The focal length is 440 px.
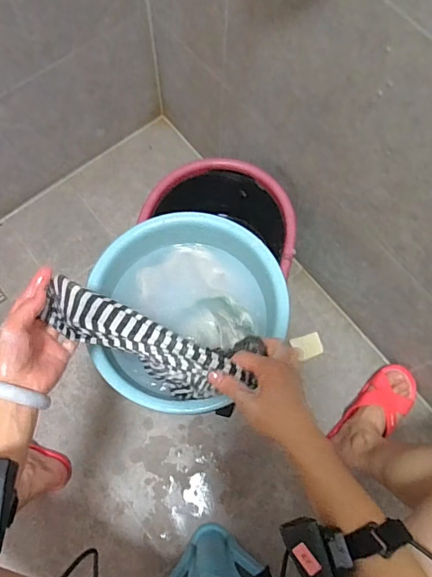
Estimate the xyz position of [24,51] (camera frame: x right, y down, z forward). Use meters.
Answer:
(-0.331, -0.405, 0.787)

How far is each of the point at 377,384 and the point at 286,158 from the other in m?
0.46

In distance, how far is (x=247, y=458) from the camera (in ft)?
2.87

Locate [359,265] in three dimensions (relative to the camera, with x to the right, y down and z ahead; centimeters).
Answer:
(25.4, -3.8, 81.4)

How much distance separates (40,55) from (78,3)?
106mm

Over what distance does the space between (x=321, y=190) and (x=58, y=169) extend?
621 mm

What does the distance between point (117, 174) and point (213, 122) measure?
28.8cm

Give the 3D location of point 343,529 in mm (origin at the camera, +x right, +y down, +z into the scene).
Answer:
(111, 211, 379)

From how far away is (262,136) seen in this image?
32.38 inches

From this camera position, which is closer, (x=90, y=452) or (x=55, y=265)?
(x=90, y=452)

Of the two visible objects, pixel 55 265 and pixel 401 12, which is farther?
pixel 55 265

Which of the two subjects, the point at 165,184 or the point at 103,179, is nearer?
the point at 165,184

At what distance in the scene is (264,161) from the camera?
2.826ft

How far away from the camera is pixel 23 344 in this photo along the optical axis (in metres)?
0.42

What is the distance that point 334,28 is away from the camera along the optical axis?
0.55 metres

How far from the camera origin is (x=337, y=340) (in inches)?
37.52

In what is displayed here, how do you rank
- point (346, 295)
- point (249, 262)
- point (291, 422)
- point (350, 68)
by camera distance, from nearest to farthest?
1. point (291, 422)
2. point (350, 68)
3. point (249, 262)
4. point (346, 295)

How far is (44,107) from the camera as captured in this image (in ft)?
2.95

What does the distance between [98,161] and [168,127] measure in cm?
20.1

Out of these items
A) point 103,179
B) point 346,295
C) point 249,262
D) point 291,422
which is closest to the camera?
point 291,422

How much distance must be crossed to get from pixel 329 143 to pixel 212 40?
267mm

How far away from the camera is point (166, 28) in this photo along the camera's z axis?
87.8 cm

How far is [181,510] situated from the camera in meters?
0.83
